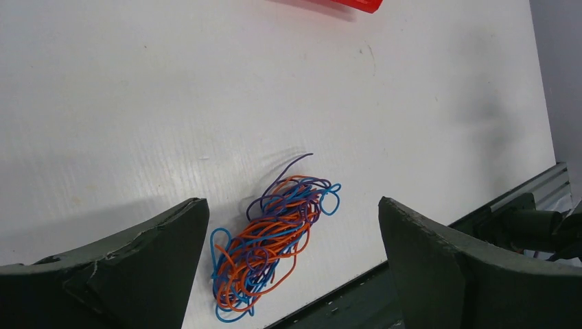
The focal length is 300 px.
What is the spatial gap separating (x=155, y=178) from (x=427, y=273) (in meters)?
0.191

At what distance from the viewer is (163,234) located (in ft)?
0.329

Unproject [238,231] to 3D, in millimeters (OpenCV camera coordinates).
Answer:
(-45, 51, 246)

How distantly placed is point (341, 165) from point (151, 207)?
179mm

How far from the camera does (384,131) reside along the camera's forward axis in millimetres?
338

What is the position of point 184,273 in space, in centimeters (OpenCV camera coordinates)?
(-4.4, 4.2, 12.0)

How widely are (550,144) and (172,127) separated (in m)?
0.687

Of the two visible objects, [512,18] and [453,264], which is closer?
[453,264]

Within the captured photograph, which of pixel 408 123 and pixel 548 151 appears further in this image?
pixel 548 151

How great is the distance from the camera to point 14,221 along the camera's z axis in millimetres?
176

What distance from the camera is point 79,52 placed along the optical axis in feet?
0.642

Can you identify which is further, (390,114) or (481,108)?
(481,108)

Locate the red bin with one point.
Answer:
(360, 4)

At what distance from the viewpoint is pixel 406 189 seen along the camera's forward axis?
35.1 cm

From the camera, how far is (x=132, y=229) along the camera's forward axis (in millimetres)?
99

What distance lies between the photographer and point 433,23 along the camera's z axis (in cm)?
39.6

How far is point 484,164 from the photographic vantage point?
44.1 cm

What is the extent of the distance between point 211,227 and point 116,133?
0.318 feet
